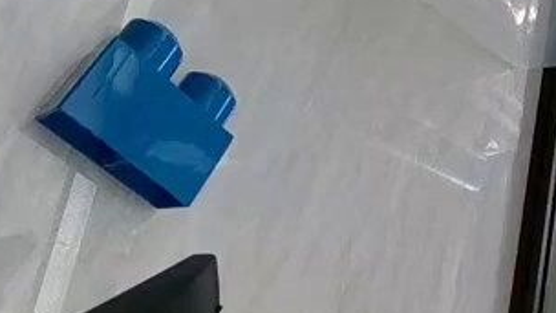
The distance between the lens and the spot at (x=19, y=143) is 249 mm.
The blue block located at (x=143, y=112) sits 245 mm from the camera.
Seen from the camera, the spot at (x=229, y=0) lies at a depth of 309 mm.
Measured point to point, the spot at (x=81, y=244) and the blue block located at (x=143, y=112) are 62 mm apart.
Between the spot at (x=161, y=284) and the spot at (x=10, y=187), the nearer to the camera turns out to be the spot at (x=161, y=284).
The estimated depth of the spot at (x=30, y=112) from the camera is 252 mm.
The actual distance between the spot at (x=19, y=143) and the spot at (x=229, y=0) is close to 123 mm.
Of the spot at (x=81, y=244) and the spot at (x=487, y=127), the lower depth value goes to the spot at (x=81, y=244).
